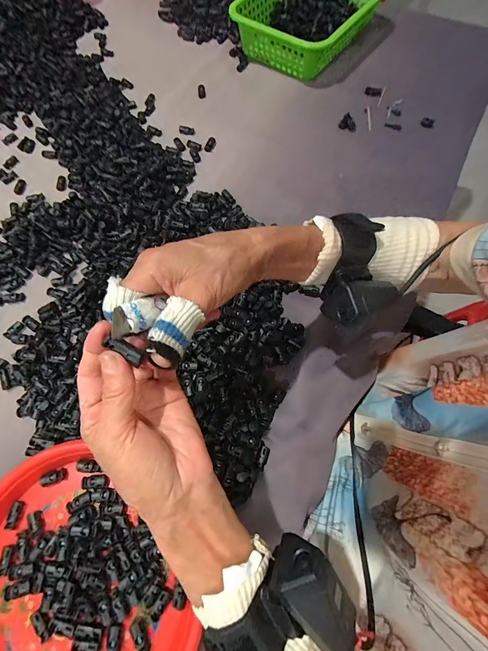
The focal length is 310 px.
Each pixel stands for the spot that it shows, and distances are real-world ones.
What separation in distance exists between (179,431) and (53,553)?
0.806ft

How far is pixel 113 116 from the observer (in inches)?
20.92

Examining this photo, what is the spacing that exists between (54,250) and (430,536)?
53.9 cm

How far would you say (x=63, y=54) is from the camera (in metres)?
0.599

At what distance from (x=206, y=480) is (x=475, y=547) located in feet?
0.562

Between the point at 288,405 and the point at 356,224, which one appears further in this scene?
the point at 288,405

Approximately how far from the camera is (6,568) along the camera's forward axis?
317 millimetres

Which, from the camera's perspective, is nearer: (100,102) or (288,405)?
(288,405)

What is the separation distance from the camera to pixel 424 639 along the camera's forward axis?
0.754 ft

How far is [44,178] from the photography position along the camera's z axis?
1.668 ft

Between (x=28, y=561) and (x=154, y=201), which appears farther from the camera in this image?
(x=154, y=201)

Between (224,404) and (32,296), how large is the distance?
324mm

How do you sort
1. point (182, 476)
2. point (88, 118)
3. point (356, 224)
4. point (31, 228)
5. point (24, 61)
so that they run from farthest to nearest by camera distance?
point (24, 61) > point (88, 118) > point (31, 228) > point (356, 224) > point (182, 476)

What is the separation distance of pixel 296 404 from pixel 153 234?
300 millimetres

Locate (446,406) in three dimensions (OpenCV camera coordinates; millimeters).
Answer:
(169, 67, 282)

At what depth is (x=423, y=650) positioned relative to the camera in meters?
0.226

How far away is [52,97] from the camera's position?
55.6 cm

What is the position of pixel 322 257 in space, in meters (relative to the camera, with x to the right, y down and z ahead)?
(0.061, -0.055, 0.253)

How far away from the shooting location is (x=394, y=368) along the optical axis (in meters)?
0.401

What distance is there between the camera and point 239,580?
0.195 m

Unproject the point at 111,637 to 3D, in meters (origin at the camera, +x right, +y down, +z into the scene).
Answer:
(-0.131, 0.303, 0.305)

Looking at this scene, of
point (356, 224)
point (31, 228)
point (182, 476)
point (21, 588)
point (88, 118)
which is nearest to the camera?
point (182, 476)

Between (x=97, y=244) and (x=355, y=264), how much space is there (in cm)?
37.3
